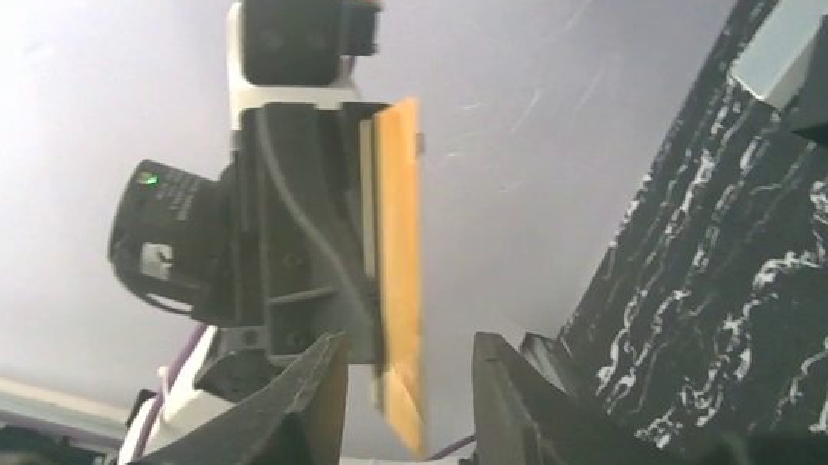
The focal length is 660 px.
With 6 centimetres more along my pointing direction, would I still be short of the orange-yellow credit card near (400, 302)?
No
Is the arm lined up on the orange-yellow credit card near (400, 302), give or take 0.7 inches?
No
